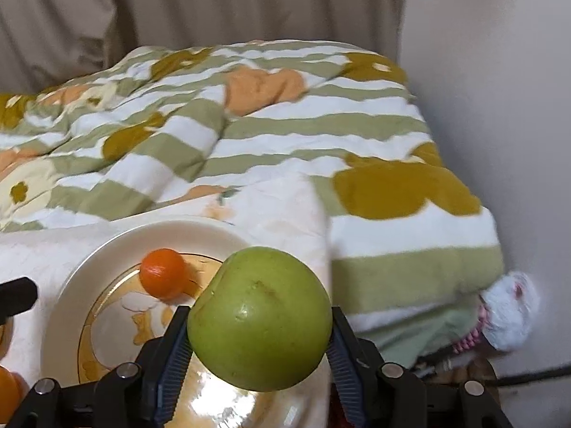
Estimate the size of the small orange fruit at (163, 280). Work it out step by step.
True span ≈ 3.6 cm
Edges: (163, 248), (163, 299)
Span in pixels = 299 - 248 = 51 px
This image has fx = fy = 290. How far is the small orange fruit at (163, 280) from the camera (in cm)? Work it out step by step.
Depth = focal length · true span / span in pixels = 290 · 3.6 / 51 = 20.5 cm
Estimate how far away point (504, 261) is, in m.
0.48
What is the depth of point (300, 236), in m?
0.23
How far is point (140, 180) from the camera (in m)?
0.49
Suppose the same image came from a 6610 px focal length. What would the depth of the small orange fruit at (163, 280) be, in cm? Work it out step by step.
Depth = focal length · true span / span in pixels = 6610 · 3.6 / 51 = 466.6 cm
